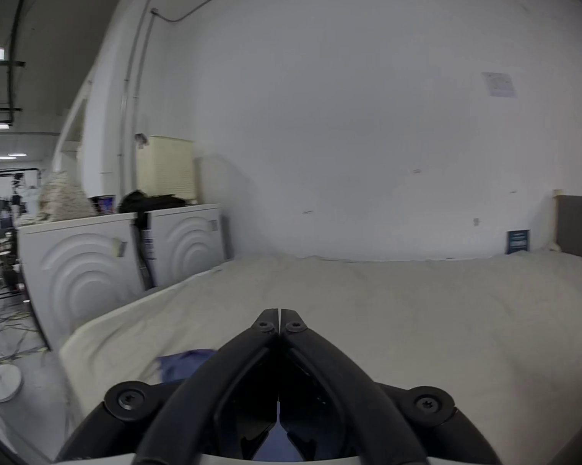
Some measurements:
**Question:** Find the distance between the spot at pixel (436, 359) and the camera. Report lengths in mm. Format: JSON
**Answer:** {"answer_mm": 341}

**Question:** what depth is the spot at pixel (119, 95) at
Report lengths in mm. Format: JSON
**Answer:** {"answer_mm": 1275}

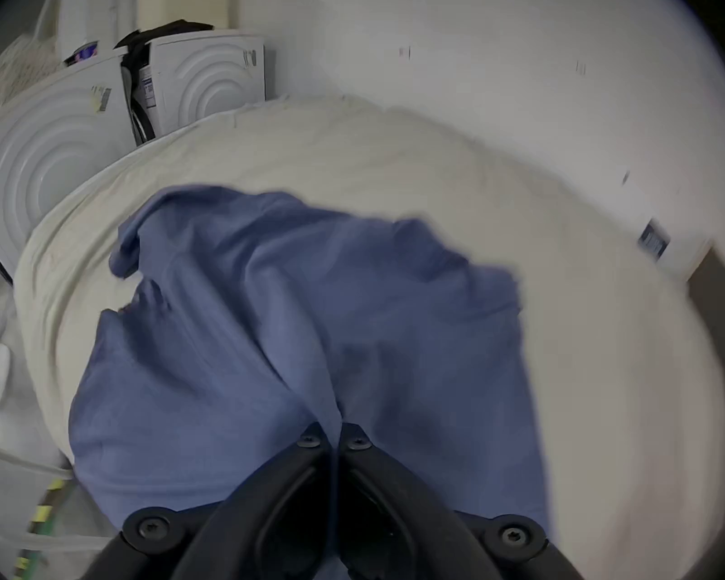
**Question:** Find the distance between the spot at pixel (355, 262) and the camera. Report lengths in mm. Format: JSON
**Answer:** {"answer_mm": 192}

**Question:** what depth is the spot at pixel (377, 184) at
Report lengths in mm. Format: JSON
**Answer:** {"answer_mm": 312}

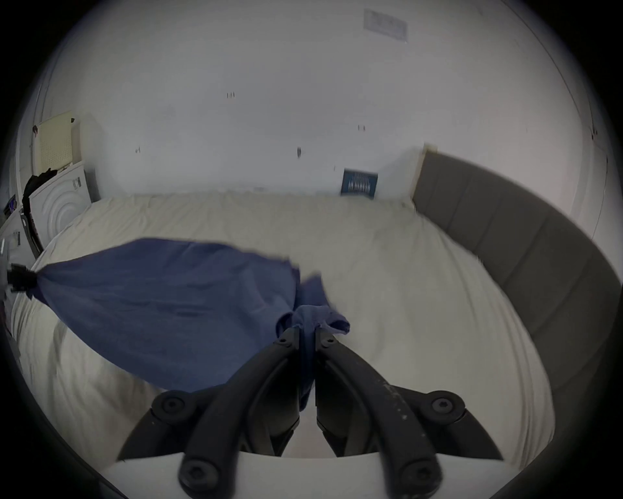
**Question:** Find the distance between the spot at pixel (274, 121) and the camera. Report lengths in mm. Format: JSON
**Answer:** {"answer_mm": 677}

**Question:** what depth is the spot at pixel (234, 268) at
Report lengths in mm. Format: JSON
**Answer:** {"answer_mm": 324}

